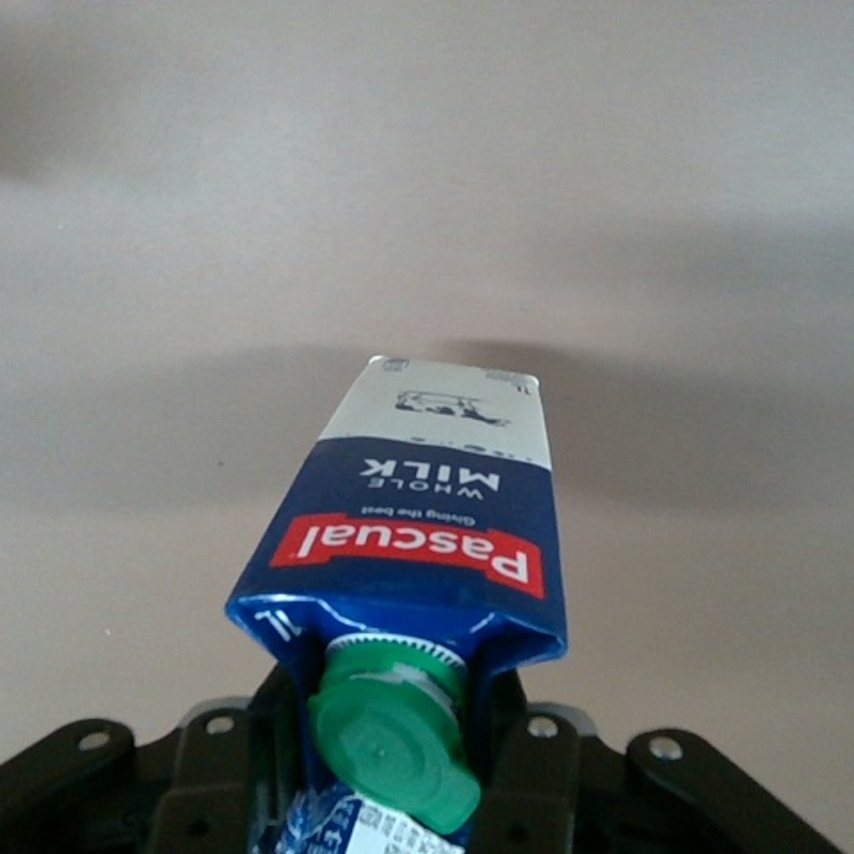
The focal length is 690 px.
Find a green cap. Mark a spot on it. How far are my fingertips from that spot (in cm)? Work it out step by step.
Where the fingertips would meet: at (399, 695), depth ≈ 16.4 cm
Green cap: at (385, 707), depth ≈ 12.5 cm
Ahead = object depth - fingertip depth = 12.5 - 16.4 = -3.9 cm
Right of the fingertips ≈ 0.0 cm
Down from the fingertips ≈ -1.3 cm
Straight-line distance = sqrt(ahead^2 + right^2 + down^2) = sqrt((-3.9)^2 + 0.0^2 + (-1.3)^2) = 4.1 cm
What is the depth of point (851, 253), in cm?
37.0
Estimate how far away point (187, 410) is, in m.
0.42
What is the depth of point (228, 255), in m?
0.39
